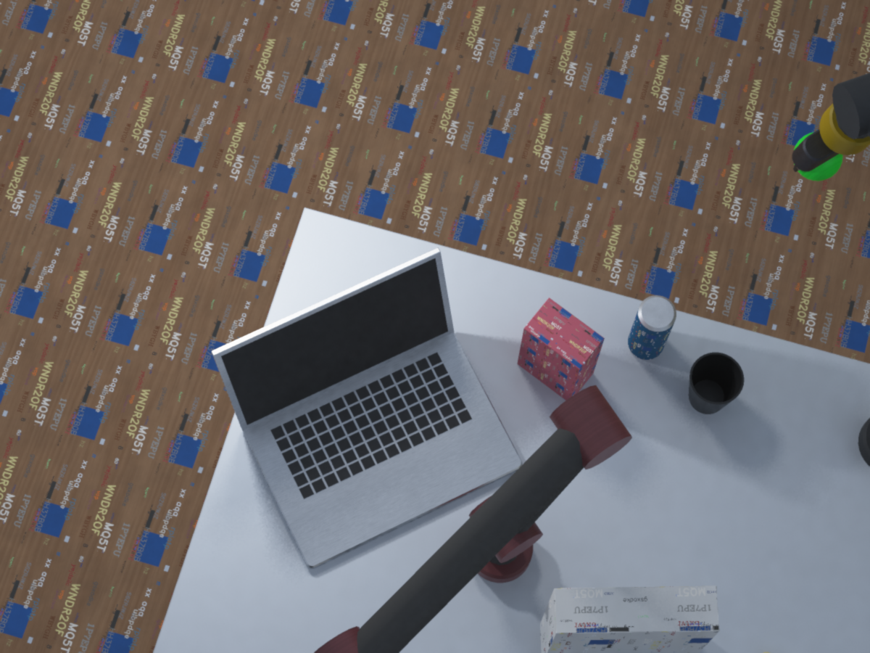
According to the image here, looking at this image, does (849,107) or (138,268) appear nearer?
(849,107)

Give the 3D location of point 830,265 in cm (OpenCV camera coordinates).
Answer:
(73.5, -11.3, 340.4)

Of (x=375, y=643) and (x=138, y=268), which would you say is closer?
(x=375, y=643)

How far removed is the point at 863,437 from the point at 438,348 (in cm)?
61.2

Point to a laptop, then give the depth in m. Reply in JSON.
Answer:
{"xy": [365, 411], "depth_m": 2.597}

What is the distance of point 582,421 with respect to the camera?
2.124 metres

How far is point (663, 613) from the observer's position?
226.4cm

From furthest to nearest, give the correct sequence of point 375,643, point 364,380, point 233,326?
point 233,326, point 364,380, point 375,643

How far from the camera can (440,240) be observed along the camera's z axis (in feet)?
11.183

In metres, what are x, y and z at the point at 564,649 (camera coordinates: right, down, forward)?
(0.167, 0.417, 2.368)

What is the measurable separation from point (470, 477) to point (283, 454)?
0.265 metres

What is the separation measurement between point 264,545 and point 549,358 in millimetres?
473

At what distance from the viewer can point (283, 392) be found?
2557mm

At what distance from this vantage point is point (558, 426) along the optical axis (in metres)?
2.148

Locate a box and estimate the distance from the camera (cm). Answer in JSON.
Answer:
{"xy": [559, 350], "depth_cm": 247.6}

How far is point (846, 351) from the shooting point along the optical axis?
334.9cm

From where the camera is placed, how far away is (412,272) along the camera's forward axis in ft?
8.111

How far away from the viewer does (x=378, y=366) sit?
2616 mm

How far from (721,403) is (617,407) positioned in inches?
6.35
